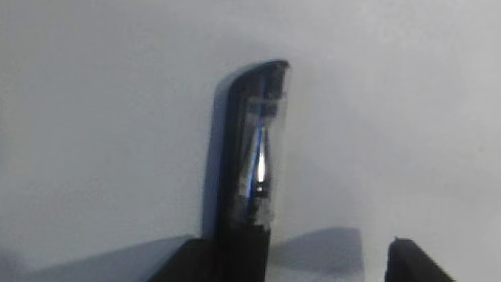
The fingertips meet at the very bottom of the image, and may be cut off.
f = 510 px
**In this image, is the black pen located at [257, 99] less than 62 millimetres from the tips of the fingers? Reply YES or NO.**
YES

